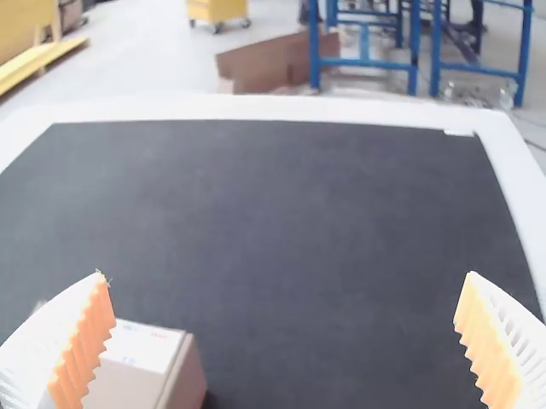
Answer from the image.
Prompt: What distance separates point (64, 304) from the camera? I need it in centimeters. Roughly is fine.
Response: Somewhere near 11 centimeters.

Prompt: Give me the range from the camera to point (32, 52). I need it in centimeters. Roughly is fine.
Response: Looks like 455 centimeters.

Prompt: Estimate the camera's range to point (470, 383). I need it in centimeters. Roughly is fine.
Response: The camera is 43 centimeters from point (470, 383).

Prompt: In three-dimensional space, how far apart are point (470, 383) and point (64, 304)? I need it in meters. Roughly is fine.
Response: The distance is about 0.43 meters.

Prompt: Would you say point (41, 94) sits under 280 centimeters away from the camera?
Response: no

